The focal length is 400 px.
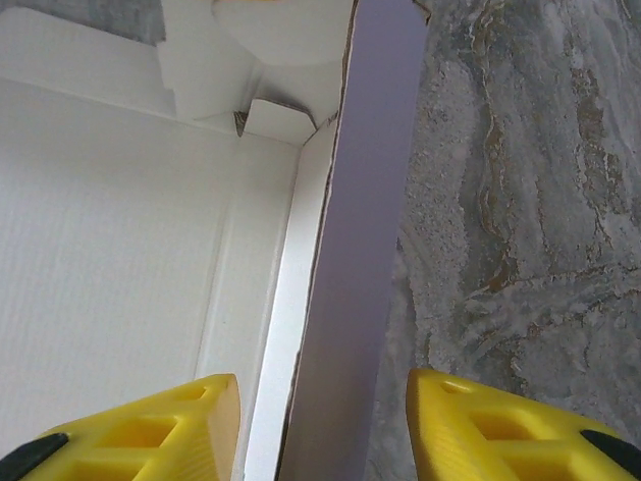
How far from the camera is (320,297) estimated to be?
0.094 metres

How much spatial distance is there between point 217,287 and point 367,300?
15.0 centimetres

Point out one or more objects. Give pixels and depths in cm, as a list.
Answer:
- upright lilac side wall [364, 199]: 10.0 cm
- box floor [114, 250]: 21.7 cm

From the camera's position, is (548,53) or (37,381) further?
(548,53)

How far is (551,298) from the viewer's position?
29.8cm

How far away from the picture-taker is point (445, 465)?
0.222ft

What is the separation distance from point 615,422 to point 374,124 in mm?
350

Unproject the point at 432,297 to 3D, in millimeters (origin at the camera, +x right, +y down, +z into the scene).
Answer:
(76, 38, 271)

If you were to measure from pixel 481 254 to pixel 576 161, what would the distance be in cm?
11.4

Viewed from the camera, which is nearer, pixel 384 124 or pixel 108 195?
pixel 384 124

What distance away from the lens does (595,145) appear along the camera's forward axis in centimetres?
31.4

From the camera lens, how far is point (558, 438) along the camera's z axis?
6.1 centimetres

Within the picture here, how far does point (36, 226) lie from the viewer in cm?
20.7

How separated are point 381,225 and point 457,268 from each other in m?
0.192

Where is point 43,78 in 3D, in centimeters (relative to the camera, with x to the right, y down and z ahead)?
(-14.8, -8.6, 20.9)

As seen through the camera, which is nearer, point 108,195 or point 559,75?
point 108,195

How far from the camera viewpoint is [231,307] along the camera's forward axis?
0.234 meters

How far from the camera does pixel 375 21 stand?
10.2 cm
